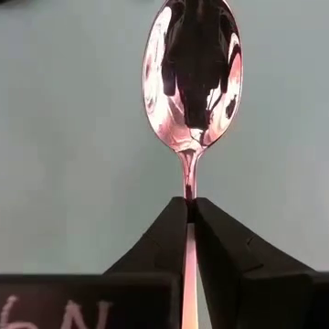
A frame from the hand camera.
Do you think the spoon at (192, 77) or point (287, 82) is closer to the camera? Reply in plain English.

The spoon at (192, 77) sits closer.

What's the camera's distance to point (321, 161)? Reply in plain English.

It's 0.157 metres away.

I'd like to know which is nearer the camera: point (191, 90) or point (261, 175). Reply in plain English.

Should be point (191, 90).

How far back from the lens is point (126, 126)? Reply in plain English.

Its depth is about 0.144 metres.

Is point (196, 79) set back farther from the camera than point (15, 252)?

No.

